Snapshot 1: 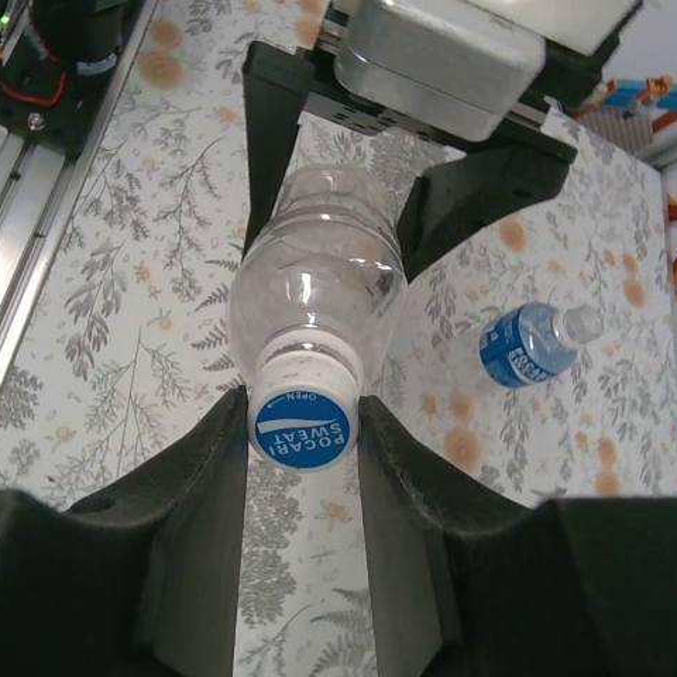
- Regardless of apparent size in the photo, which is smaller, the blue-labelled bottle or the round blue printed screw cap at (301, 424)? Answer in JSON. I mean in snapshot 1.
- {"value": "round blue printed screw cap"}
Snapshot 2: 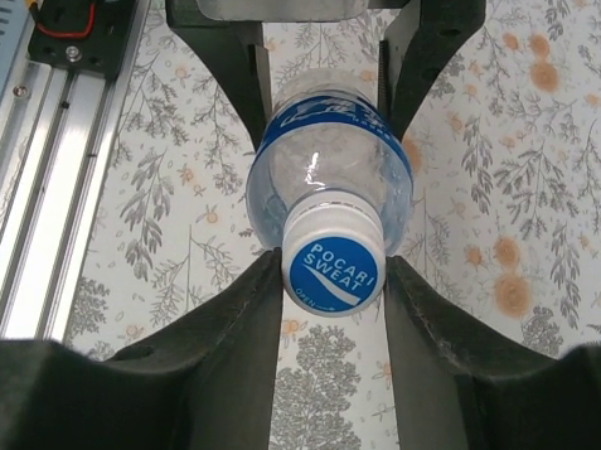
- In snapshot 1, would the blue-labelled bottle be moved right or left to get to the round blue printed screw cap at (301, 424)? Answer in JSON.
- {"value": "left"}
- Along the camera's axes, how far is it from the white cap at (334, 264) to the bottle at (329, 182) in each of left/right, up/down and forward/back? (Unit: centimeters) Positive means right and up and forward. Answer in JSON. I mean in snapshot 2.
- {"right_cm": -0.2, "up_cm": 2.4, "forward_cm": 2.2}
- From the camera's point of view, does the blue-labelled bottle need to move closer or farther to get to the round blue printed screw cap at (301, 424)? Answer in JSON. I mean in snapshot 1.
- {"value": "closer"}
